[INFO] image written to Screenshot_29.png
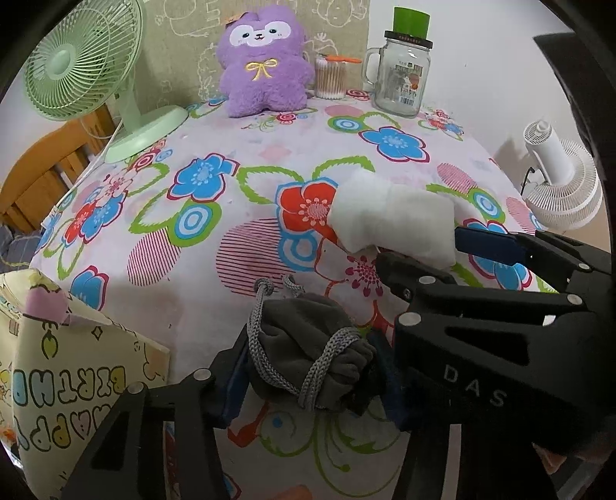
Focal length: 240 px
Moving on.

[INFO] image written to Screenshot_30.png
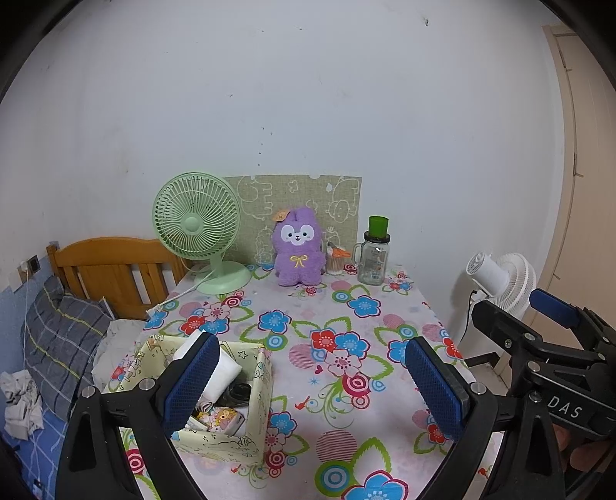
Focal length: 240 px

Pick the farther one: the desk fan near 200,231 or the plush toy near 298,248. plush toy
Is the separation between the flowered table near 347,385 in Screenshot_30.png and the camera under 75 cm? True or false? True
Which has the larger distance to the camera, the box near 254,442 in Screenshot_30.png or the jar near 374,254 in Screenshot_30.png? jar
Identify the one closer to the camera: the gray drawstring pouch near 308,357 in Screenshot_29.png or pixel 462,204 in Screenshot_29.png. gray drawstring pouch near 308,357 in Screenshot_29.png
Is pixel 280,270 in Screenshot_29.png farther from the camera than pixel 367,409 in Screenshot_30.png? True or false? False
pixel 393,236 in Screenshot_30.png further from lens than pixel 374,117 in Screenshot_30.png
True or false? True
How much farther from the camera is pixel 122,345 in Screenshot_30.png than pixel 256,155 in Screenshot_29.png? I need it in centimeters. 26.1
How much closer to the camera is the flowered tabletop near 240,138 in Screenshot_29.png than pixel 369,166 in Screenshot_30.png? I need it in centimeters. 39.9
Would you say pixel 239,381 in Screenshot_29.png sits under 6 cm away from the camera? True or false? False
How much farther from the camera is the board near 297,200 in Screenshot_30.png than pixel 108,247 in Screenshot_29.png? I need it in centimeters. 52.6
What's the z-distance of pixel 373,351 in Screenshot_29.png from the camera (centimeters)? 9.5
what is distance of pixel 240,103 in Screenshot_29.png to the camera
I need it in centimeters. 26.3
